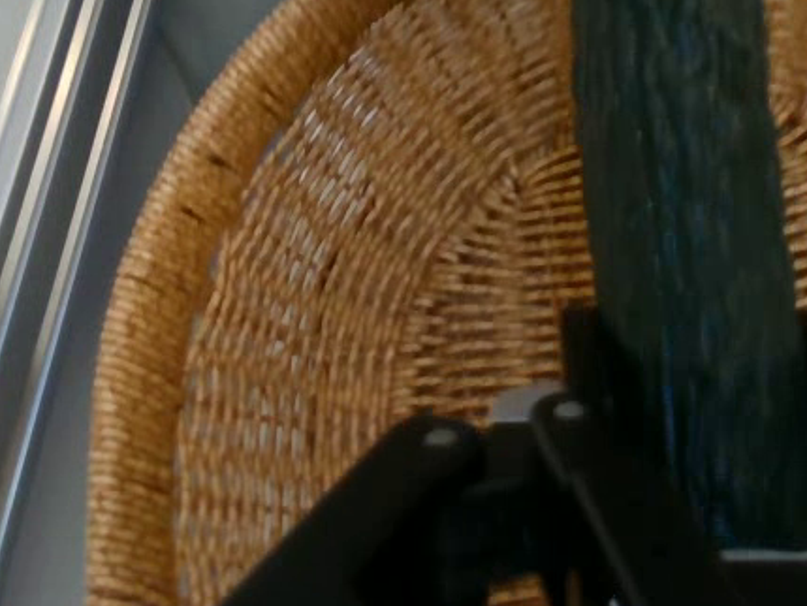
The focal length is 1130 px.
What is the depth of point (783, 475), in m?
0.15
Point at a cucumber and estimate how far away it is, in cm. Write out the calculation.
Position in the image: (681, 155)
Edge pixels: (581, 151), (773, 126)
Size in the image = √((773 - 581)² + (151 - 126)²) = 194 px
Actual size ≈ 2.8 cm
Depth = focal length × actual size / size in the image = 1130 × 2.8 / 194 = 16.3 cm
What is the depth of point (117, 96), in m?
0.46
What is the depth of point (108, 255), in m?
0.45
